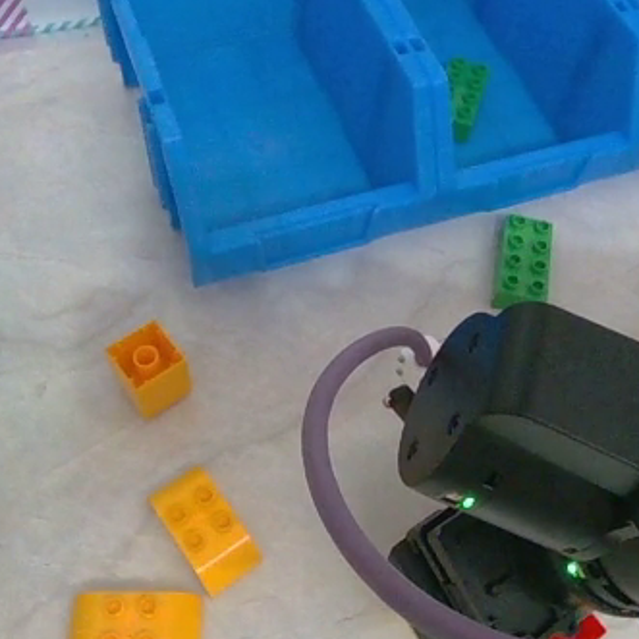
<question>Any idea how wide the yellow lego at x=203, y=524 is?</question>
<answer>3.1 cm</answer>
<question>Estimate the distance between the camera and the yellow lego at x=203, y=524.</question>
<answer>38.1 cm</answer>
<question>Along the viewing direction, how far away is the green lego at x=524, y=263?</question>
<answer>48.2 cm</answer>
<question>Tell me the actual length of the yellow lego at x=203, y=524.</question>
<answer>5.9 cm</answer>
